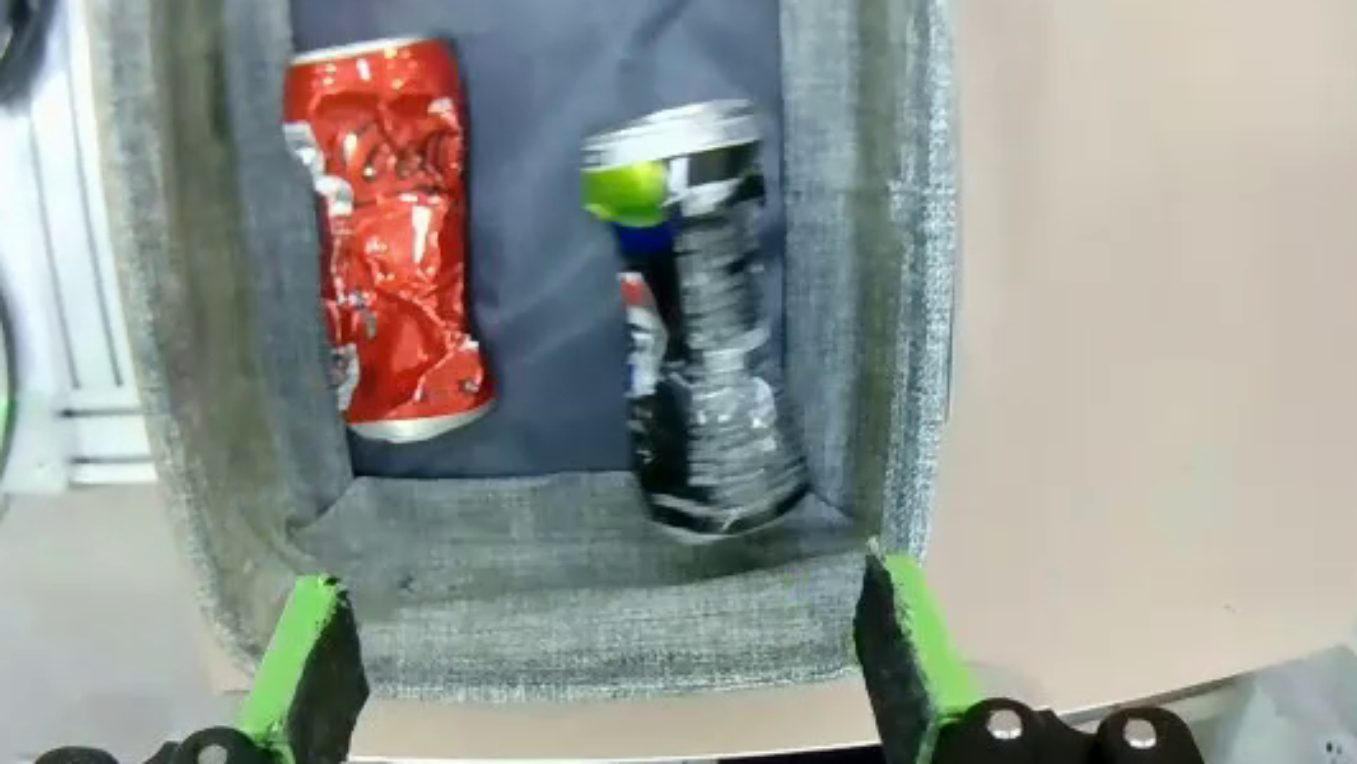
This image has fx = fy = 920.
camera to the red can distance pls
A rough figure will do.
Approx. 11 in
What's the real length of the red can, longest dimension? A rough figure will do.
Approx. 5 in
